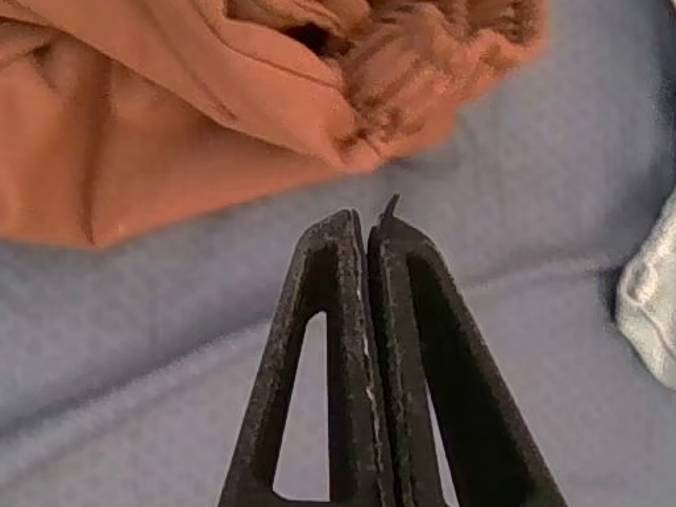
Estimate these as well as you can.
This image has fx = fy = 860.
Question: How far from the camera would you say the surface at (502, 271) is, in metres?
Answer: 0.353 metres.

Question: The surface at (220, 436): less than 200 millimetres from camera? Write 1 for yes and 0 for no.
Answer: 0

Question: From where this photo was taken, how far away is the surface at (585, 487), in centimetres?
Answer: 37.0 centimetres.

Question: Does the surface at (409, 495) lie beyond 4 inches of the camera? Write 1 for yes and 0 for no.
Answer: 0

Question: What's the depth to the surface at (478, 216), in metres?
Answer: 0.350 metres.

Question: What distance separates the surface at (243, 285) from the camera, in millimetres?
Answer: 312 millimetres.

